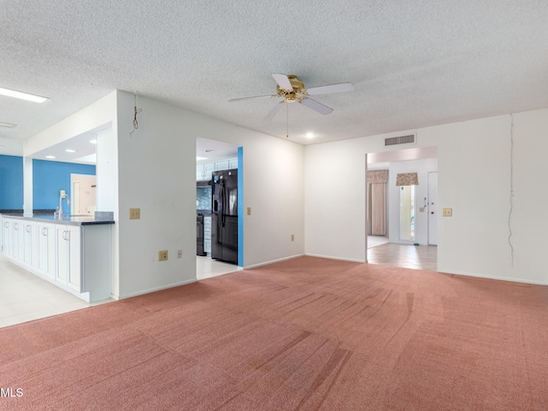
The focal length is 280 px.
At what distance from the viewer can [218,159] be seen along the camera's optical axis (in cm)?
687

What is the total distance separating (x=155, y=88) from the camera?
3308mm

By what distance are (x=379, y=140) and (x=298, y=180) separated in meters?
1.84

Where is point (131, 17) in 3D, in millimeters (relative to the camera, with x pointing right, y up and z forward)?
(-1042, 1370, 2027)

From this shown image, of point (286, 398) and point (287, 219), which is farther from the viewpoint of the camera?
point (287, 219)

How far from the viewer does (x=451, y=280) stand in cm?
444

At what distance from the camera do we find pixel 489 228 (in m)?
4.60

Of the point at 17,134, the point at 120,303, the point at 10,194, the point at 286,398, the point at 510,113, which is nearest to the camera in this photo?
the point at 286,398

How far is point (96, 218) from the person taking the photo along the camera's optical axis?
147 inches

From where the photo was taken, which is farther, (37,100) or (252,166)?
(252,166)

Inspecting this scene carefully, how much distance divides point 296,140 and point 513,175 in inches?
143

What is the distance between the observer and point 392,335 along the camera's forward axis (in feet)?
8.34

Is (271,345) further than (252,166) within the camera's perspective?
No

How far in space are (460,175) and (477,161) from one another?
31cm

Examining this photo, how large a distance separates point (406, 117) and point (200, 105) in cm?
317

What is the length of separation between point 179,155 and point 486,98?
13.6 ft

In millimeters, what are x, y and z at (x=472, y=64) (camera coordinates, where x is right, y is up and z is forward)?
(1919, 1366, 2835)

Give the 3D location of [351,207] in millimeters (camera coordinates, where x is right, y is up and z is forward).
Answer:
(1568, -38, 5890)

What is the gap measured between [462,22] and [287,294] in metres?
3.16

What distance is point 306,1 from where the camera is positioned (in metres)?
1.90

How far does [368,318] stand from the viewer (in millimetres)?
2917

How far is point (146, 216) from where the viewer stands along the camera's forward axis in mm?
3634

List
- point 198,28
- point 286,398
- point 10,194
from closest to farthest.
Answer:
point 286,398 → point 198,28 → point 10,194
